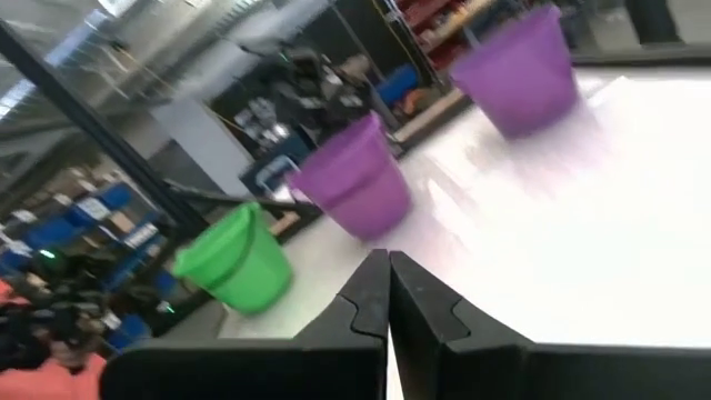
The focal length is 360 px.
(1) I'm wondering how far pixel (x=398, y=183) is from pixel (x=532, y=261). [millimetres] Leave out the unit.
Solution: 240
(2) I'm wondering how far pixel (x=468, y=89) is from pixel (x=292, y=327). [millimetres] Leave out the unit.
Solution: 392
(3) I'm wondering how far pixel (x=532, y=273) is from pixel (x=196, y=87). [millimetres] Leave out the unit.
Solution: 4999
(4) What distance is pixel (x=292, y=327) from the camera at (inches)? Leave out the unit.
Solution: 18.8
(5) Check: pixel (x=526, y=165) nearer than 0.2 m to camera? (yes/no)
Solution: No.
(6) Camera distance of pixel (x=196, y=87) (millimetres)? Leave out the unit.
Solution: 4532
